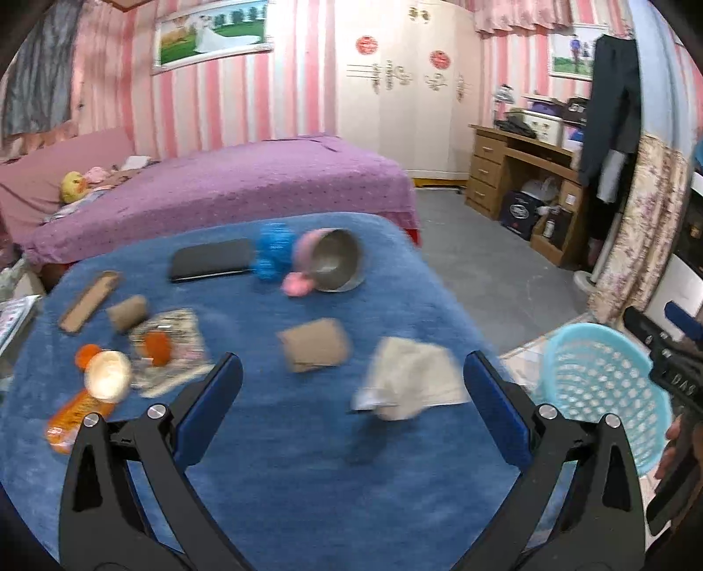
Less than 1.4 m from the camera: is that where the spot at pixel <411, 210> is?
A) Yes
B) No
A)
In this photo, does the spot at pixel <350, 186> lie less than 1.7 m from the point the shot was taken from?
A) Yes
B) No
A)
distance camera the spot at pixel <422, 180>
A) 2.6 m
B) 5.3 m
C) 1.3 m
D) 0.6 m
A)
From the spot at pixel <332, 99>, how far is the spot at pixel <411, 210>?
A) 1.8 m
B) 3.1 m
A)
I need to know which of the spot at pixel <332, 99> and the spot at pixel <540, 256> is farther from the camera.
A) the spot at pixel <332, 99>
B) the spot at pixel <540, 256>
A)
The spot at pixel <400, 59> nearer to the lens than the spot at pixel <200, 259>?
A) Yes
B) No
B)
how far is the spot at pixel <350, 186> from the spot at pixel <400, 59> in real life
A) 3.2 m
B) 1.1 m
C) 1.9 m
C)
